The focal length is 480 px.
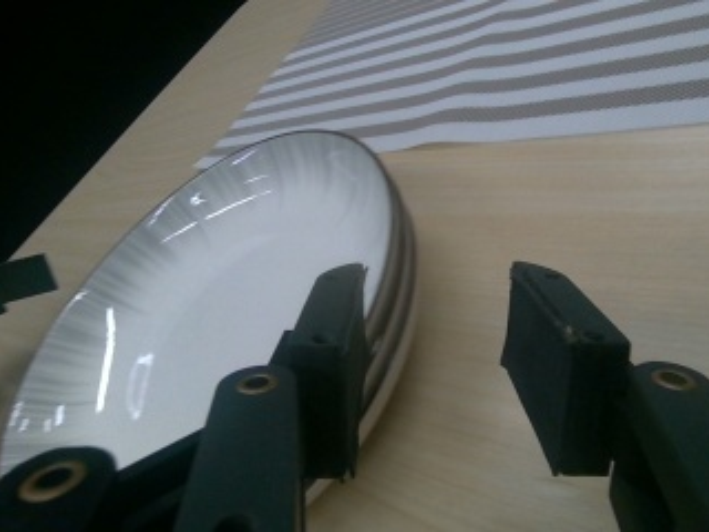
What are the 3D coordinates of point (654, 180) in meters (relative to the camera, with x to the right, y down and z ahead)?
(0.109, -0.031, 0.166)

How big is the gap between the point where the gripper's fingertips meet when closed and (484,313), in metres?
0.069

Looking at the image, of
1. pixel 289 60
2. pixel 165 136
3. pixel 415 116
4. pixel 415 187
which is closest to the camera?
pixel 415 187

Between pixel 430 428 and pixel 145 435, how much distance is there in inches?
4.94

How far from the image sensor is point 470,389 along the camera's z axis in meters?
0.159

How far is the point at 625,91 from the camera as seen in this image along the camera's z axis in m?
0.199

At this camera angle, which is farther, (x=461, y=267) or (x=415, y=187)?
(x=415, y=187)

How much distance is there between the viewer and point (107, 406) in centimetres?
22.3

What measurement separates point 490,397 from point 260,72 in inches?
15.95

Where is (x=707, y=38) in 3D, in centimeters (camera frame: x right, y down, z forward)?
(14.9, -9.6, 19.1)

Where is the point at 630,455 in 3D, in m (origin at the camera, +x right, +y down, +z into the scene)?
(0.038, 0.026, 0.063)

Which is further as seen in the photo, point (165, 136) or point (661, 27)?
point (165, 136)

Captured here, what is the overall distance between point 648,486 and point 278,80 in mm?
423

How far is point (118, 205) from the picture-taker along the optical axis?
44.2 centimetres

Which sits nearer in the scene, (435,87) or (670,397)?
(670,397)

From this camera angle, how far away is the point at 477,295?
179mm

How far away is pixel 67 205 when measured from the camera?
20.49 inches

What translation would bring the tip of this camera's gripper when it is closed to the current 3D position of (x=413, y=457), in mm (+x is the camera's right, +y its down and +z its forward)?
(1, 54, 45)

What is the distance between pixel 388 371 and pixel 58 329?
177 millimetres

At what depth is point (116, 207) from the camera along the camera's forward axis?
1.456 feet

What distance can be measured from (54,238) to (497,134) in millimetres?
435

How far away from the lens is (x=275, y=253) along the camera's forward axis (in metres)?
0.236

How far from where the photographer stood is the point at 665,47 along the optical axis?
20.1 cm

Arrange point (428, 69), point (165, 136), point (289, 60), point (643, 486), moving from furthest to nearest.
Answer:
point (165, 136) > point (289, 60) > point (428, 69) > point (643, 486)

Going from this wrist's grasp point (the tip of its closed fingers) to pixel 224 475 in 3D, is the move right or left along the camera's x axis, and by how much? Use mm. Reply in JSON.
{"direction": "left", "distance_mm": 32}

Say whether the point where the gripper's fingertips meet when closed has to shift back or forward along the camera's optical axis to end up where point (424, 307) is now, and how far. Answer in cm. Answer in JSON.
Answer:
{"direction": "forward", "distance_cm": 7.9}
